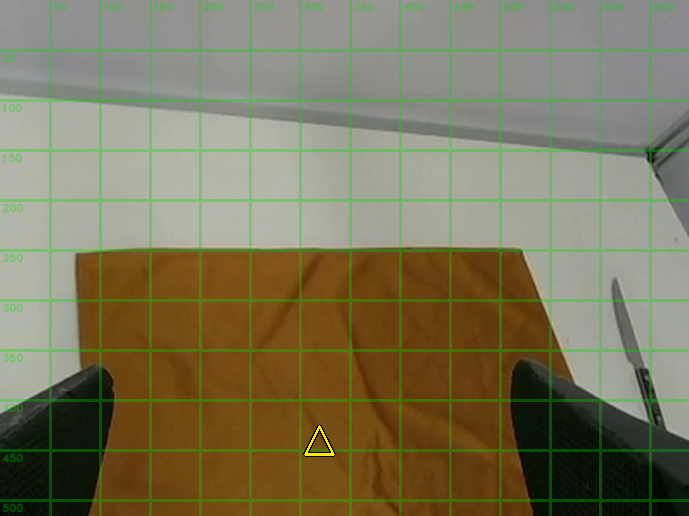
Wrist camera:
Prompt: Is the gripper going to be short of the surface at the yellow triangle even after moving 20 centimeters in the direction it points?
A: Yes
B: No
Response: B

